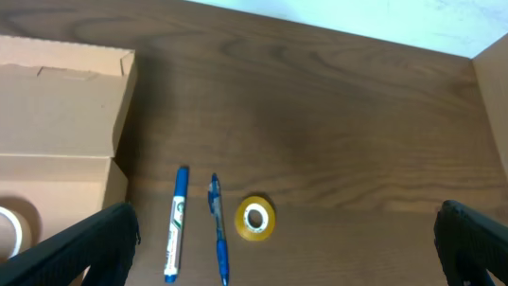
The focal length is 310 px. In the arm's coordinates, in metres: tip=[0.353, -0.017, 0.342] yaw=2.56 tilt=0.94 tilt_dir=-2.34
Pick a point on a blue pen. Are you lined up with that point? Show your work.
Blue pen: pixel (214, 187)
Where the gripper would land if lowered vertically: (217, 264)
Offset right in the picture ≈ -0.015 m
Offset up in the picture ≈ 0.099 m
Picture right, in the arm's axes = (cos(yaw), sin(yaw)) = (cos(2.56), sin(2.56)) = (-0.836, 0.549)
Picture up, in the arm's axes = (-sin(yaw), cos(yaw)) = (-0.549, -0.836)
Move = offset right · picture right + offset up · picture up = -0.015 · (-0.836, 0.549) + 0.099 · (-0.549, -0.836) = (-0.042, -0.091) m
New position = tip + move = (0.353, -0.017) + (-0.042, -0.091) = (0.311, -0.108) m
Distance to move = √((-0.042)² + (-0.091)²) = 0.100 m
Lined up (within 0.02 m)? 0.100 ≥ 0.02, so no
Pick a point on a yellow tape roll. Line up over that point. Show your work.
Yellow tape roll: pixel (254, 233)
Where the gripper would land if lowered vertically: (217, 264)
Offset right in the picture ≈ 0.043 m
Offset up in the picture ≈ 0.038 m
Picture right, in the arm's axes = (cos(yaw), sin(yaw)) = (cos(2.56), sin(2.56)) = (-0.836, 0.549)
Picture up, in the arm's axes = (-sin(yaw), cos(yaw)) = (-0.549, -0.836)
Move = offset right · picture right + offset up · picture up = 0.043 · (-0.836, 0.549) + 0.038 · (-0.549, -0.836) = (-0.057, -0.008) m
New position = tip + move = (0.353, -0.017) + (-0.057, -0.008) = (0.296, -0.025) m
Distance to move = √((-0.057)² + (-0.008)²) = 0.058 m
Already lined up (within 0.02 m)? 0.058 ≥ 0.02, so no
